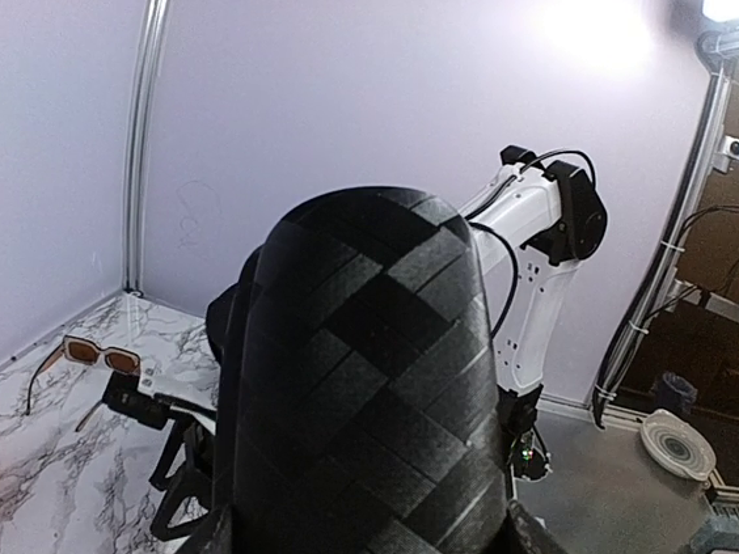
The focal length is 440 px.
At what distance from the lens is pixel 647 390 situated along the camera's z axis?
227.8 centimetres

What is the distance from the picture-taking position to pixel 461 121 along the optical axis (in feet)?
2.24

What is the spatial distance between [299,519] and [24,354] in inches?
29.42

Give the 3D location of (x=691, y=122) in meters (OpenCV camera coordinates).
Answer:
(0.550, -0.271, 0.592)

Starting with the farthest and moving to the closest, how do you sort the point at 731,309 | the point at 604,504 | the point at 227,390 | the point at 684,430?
the point at 684,430 > the point at 731,309 > the point at 604,504 > the point at 227,390

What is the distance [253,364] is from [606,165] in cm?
72.7

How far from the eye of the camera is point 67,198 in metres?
0.65

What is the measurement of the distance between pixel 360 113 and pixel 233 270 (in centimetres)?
39.4

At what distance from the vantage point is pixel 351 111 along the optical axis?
0.71m

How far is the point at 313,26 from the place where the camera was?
26.61 inches

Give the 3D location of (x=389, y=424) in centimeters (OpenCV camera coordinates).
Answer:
(0.4, 2.9, 8.3)

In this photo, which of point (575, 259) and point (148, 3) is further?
point (148, 3)

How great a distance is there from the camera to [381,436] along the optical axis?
0.08 meters

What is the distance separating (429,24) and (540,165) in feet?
1.25

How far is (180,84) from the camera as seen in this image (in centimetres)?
75.2

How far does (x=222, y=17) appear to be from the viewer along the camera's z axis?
69.5cm

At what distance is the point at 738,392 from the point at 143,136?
3.31m

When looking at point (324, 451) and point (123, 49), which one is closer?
point (324, 451)

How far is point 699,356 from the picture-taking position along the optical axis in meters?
2.13

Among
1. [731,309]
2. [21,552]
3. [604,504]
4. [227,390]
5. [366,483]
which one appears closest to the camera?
[366,483]

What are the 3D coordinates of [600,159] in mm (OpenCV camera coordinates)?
(384, -199, 652)

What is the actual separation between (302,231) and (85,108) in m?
0.76

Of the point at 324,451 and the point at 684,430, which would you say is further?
the point at 684,430
